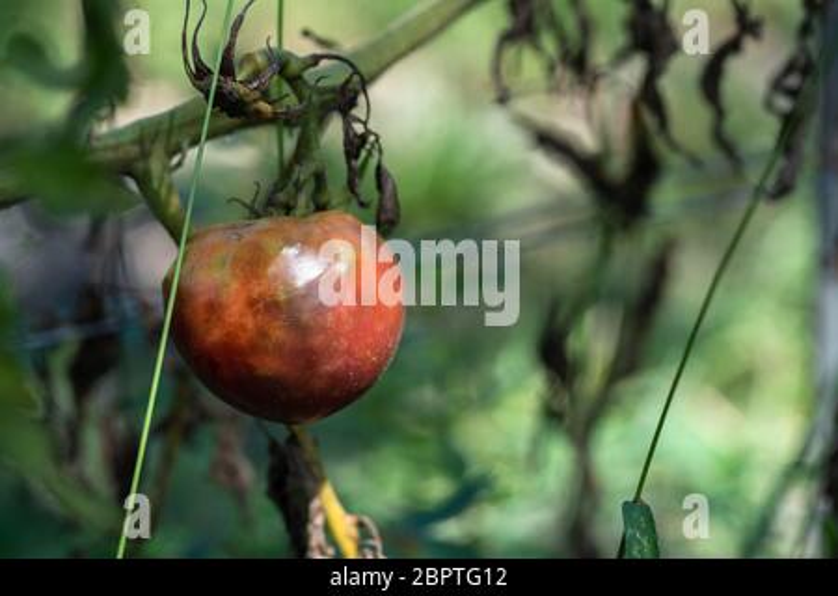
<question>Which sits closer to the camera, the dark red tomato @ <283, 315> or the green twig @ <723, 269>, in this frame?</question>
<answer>dark red tomato</answer>
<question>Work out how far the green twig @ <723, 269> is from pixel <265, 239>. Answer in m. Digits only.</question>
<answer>0.18</answer>
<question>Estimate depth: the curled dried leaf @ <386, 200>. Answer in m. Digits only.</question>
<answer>0.78</answer>
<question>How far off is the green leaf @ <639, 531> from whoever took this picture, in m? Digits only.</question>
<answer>0.77</answer>
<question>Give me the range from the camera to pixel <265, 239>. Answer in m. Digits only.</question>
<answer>0.73</answer>
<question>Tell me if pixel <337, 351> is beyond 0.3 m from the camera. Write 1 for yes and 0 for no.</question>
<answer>1</answer>
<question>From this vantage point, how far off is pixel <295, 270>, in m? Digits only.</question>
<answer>0.73</answer>
